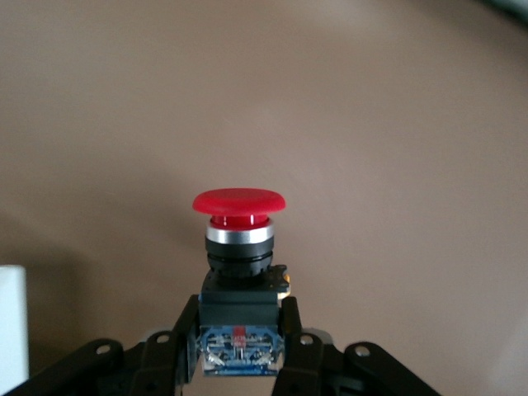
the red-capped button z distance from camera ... 5.3 inches
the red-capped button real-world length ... 1.6 inches
